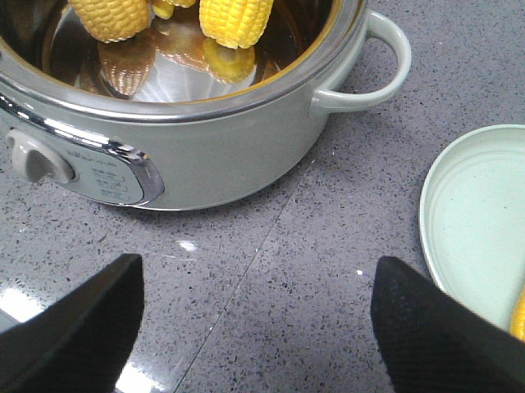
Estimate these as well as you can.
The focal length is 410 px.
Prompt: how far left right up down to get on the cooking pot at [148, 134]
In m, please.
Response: 0.054 meters to the left and 0.022 meters up.

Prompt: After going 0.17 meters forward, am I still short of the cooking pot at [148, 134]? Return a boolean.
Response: False

